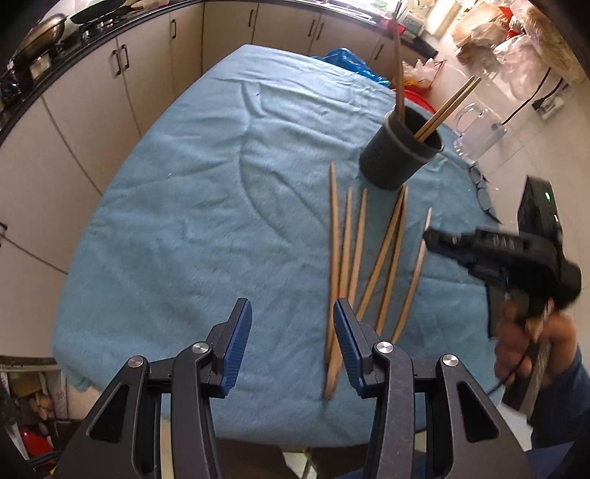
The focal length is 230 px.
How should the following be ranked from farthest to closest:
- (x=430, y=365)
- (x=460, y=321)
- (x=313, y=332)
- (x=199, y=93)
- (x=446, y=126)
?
1. (x=446, y=126)
2. (x=199, y=93)
3. (x=460, y=321)
4. (x=313, y=332)
5. (x=430, y=365)

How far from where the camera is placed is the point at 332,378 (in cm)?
18.0

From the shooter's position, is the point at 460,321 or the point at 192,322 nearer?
the point at 192,322

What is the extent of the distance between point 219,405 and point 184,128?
32.2 centimetres

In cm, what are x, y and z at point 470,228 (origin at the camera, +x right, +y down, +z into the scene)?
(32.7, -3.2, 32.5)

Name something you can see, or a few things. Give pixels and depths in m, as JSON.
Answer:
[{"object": "blue cloth", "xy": [191, 206], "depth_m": 0.216}]

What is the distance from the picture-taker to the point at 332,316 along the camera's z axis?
0.207m

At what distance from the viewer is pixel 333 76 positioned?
1.305 feet

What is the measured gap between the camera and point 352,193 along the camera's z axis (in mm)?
273

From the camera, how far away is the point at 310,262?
0.743ft

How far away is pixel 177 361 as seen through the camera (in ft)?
0.209

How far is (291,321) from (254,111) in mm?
288

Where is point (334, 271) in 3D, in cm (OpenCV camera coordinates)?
(4.1, 2.5, 22.4)

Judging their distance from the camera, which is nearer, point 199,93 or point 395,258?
point 395,258

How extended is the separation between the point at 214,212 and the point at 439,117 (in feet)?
0.983

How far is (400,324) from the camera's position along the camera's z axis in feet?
0.719

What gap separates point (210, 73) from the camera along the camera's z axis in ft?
1.028

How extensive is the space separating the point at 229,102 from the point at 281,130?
10.0 centimetres
